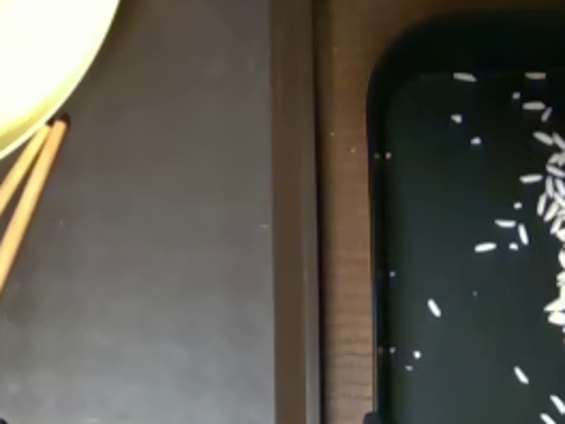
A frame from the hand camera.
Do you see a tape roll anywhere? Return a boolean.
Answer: false
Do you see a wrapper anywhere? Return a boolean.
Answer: false
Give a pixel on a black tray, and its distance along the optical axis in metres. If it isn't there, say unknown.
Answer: <461, 375>, 0.24m
